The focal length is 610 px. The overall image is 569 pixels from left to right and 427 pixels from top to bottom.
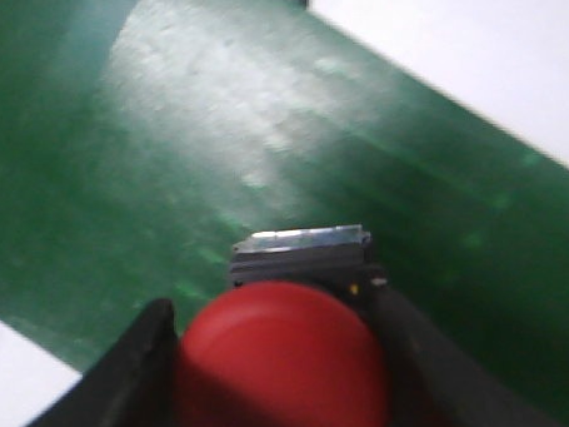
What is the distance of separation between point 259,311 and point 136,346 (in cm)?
1.9

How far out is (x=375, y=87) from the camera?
0.620 ft

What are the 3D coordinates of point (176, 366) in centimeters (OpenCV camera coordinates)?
(-1.7, 2.4, 10.0)

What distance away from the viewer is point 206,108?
197 mm

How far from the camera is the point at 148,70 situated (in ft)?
0.65

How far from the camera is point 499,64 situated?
251mm

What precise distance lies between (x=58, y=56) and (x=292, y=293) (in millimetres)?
142

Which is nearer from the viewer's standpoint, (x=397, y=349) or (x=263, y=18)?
(x=397, y=349)

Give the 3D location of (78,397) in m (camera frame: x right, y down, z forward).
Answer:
(-0.027, 0.024, 0.082)

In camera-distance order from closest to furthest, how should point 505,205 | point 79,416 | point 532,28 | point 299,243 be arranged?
point 79,416 → point 299,243 → point 505,205 → point 532,28

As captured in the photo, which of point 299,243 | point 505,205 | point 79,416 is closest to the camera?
point 79,416

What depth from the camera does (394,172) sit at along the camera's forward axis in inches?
7.55

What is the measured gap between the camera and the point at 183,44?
0.20m

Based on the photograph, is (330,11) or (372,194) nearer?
(372,194)

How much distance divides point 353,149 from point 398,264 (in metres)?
0.04

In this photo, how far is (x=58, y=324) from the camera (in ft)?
0.70

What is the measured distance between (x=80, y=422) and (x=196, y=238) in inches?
5.04

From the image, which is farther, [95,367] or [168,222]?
[168,222]

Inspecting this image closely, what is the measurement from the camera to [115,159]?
0.20 metres

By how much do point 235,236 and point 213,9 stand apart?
0.07 meters

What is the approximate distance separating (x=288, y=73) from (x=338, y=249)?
0.09 metres

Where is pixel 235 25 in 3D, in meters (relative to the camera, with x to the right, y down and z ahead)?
(-0.016, -0.060, 0.192)

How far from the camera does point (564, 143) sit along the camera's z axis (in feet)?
0.82
